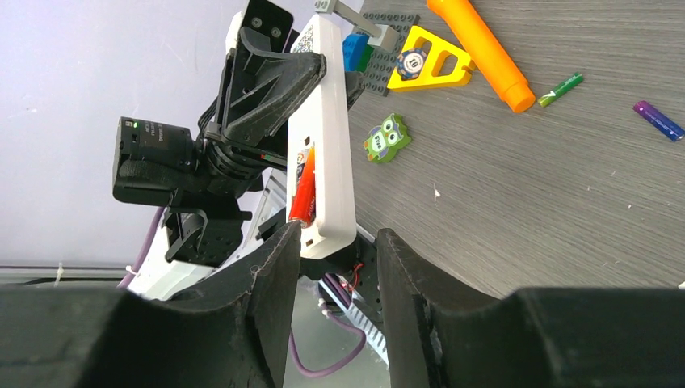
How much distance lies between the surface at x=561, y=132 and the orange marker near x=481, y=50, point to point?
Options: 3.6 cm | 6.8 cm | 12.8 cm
12.8 cm
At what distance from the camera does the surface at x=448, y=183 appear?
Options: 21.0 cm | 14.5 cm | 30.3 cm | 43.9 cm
43.9 cm
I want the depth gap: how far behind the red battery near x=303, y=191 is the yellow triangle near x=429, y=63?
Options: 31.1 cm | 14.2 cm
31.1 cm
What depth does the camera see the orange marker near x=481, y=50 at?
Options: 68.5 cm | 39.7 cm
39.7 cm
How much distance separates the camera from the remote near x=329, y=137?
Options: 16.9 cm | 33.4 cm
16.9 cm
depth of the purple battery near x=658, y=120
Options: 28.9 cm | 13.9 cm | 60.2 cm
28.9 cm
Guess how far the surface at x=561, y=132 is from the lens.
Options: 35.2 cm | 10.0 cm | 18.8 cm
35.2 cm
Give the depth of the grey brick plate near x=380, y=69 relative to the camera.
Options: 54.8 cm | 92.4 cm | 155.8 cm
54.8 cm
